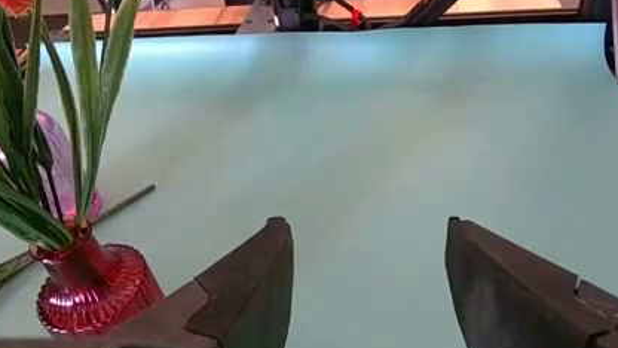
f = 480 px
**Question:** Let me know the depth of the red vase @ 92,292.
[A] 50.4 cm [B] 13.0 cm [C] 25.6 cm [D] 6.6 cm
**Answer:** [C] 25.6 cm

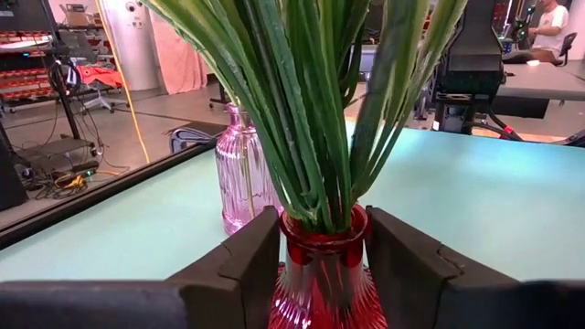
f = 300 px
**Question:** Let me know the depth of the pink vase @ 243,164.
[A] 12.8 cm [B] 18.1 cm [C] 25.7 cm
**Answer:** [C] 25.7 cm

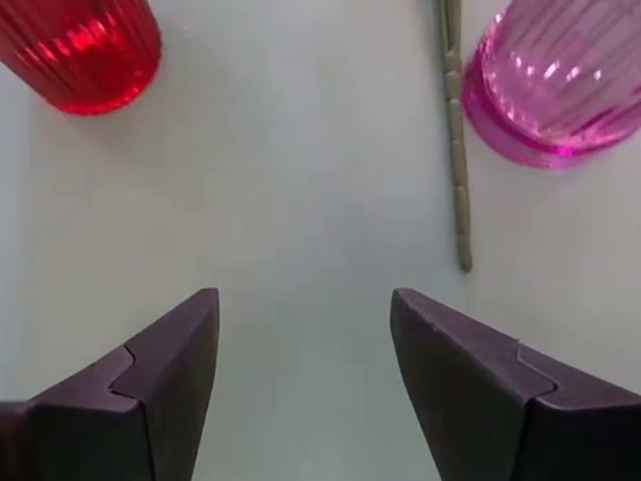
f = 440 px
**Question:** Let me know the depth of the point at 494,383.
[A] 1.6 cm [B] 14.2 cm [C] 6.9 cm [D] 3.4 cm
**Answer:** [C] 6.9 cm

